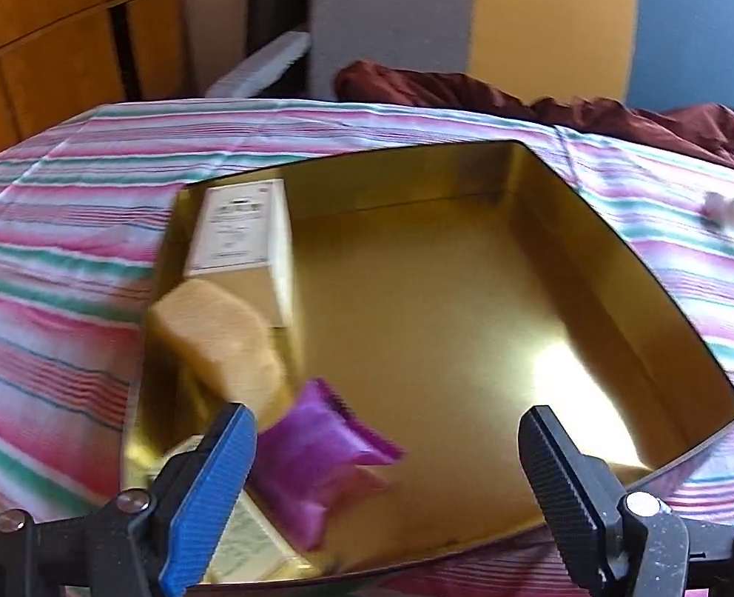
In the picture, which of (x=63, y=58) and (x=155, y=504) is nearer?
(x=155, y=504)

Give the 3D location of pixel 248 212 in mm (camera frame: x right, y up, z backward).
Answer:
(-75, 54, -277)

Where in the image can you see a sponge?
[215, 337]

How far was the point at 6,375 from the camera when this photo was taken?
0.24m

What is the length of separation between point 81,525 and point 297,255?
266 mm

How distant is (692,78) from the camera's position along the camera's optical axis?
77.9 centimetres

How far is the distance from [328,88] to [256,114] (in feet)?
1.81

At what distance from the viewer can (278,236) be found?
26.7cm

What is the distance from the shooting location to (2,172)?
1.609 feet

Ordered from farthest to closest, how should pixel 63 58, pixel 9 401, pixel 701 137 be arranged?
pixel 63 58
pixel 701 137
pixel 9 401

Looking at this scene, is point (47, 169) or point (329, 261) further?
point (47, 169)

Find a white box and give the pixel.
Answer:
[241, 233]

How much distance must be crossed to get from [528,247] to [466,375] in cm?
12.8

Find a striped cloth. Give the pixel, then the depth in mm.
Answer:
(19,244), 356 mm

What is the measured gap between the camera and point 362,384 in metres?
0.24

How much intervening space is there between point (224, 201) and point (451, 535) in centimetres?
24.2

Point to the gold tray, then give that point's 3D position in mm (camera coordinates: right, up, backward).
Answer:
[670,311], at (166, -8, -208)

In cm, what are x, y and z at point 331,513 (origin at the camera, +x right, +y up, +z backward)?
(-1.7, -9.9, -19.2)

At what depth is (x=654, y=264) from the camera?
1.014 feet

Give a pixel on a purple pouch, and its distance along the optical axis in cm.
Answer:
[315, 455], 18.0 cm

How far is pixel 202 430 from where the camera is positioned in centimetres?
22.0

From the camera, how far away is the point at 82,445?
0.697ft
